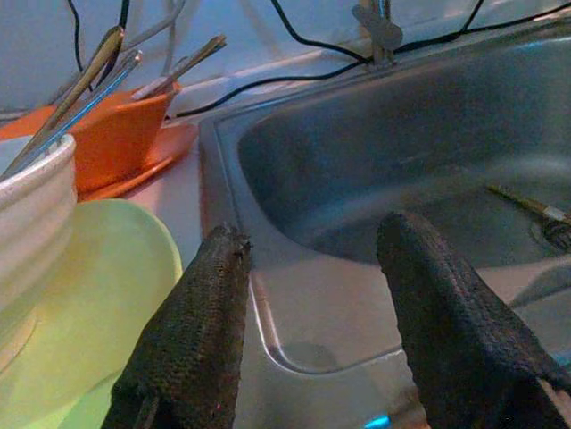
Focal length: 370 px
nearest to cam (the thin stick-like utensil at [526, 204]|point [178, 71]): point [178, 71]
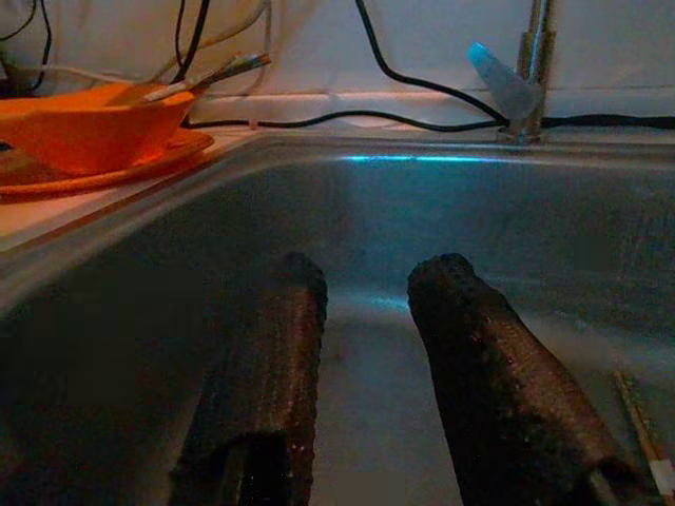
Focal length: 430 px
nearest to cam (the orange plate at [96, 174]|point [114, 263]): point [114, 263]
